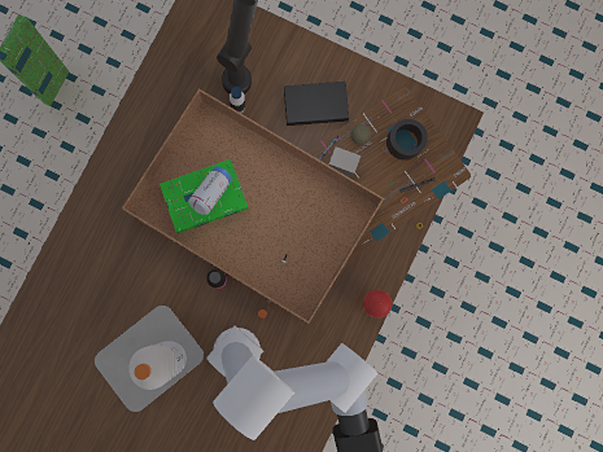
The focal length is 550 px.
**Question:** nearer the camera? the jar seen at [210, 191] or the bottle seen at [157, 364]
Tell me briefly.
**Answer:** It's the bottle.

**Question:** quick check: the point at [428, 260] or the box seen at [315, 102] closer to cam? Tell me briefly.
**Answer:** That would be the box seen at [315, 102].

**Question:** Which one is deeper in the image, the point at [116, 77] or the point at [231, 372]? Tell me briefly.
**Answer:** The point at [116, 77] sits farther back.

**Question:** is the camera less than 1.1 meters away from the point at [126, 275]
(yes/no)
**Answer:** No

